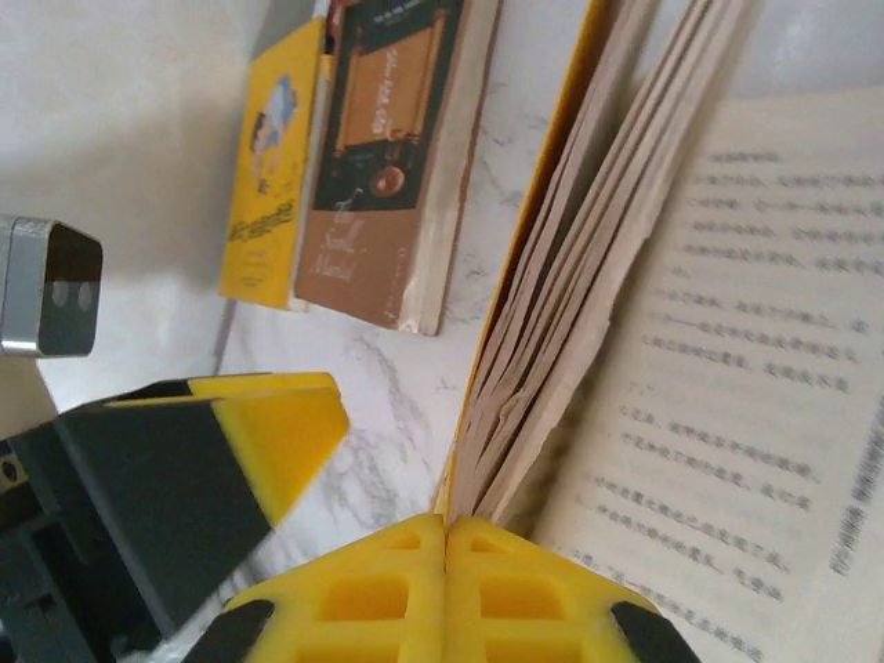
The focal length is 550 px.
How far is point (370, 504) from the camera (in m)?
0.334
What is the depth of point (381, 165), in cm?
32.0
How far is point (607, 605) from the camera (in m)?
0.063
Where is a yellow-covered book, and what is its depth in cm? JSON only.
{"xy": [271, 185], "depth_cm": 43.1}
